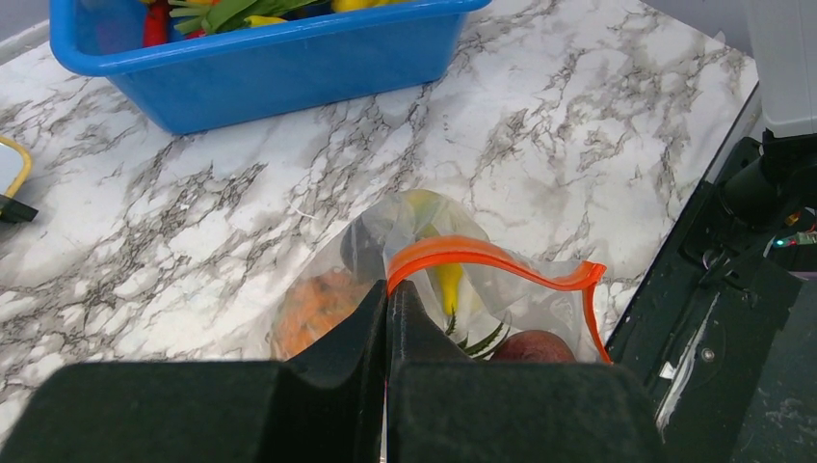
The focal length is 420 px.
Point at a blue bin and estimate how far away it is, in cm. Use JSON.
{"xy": [223, 79], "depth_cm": 38.6}
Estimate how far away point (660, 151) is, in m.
0.49
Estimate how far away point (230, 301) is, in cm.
37.7
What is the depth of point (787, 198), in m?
0.39
